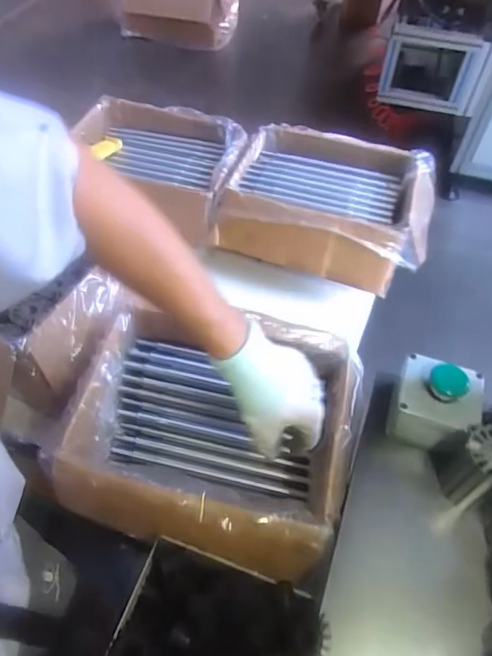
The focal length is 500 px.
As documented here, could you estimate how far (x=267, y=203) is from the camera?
0.747 metres

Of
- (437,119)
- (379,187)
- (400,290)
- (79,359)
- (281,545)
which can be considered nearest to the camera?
(281,545)

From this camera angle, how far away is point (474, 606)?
0.440 metres

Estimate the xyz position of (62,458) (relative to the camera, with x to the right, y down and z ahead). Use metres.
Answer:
(-0.182, 0.130, 0.496)

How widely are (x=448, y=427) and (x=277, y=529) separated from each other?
19.5 centimetres

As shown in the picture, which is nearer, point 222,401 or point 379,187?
point 222,401

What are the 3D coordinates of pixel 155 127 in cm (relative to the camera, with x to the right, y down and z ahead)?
(-17.0, -37.6, 93.2)

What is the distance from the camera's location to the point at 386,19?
2325 mm

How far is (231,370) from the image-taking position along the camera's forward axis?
0.419m

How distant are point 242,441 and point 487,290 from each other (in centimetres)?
147.3

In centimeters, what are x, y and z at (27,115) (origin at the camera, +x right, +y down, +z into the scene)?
(-13.8, -13.4, 31.4)

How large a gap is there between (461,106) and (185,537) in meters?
2.072

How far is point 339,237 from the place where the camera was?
73.0 cm

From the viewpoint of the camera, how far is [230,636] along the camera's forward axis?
424 mm

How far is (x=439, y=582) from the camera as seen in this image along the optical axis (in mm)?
457

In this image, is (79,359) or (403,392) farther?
(79,359)

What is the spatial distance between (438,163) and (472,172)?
145 mm

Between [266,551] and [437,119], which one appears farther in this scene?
[437,119]

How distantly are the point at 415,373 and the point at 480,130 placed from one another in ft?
6.240

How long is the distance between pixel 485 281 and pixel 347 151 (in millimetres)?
1126

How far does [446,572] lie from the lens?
462 mm

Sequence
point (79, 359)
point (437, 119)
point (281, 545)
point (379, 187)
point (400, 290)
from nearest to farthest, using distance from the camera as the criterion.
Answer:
point (281, 545)
point (79, 359)
point (379, 187)
point (400, 290)
point (437, 119)

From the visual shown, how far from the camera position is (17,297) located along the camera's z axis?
1.042 ft
